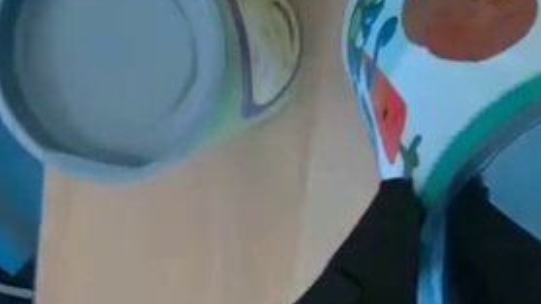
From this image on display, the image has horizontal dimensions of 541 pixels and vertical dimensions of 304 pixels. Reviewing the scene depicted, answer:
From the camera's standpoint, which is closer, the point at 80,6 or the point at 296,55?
the point at 80,6

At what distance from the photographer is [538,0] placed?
11.0 centimetres

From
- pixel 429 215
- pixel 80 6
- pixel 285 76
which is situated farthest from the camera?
pixel 285 76

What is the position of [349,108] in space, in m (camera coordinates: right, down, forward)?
(0.029, -0.016, 0.231)

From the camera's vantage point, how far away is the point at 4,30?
0.551 feet

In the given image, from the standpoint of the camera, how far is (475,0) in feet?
0.385

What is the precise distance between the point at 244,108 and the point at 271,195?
7.4 centimetres

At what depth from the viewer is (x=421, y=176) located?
100 millimetres

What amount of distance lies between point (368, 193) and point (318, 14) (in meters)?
0.069

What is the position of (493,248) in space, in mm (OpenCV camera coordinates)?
(28, 12, 77)

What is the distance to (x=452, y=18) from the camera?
0.118 m

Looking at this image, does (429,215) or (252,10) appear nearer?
(429,215)

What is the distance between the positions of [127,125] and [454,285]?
0.104 meters

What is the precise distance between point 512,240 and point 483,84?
31 mm

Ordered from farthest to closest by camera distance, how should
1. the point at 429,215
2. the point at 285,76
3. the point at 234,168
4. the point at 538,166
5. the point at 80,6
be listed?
the point at 234,168, the point at 285,76, the point at 80,6, the point at 538,166, the point at 429,215

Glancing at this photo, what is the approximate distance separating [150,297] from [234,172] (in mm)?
64

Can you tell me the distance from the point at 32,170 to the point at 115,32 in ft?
4.264

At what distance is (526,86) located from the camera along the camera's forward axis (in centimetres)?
9.3

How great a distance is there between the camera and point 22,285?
63.8cm

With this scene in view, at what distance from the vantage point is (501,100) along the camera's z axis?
0.094m

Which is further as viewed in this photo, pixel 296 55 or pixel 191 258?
pixel 191 258

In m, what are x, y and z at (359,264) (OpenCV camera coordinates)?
(0.011, 0.013, 0.075)

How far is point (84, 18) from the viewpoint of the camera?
164 millimetres
